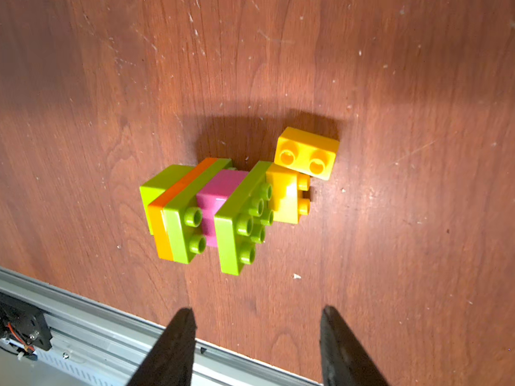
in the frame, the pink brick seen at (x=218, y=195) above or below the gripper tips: Above
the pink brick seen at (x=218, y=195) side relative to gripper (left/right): Left
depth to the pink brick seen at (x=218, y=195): 15 centimeters
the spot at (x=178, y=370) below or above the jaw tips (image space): Below
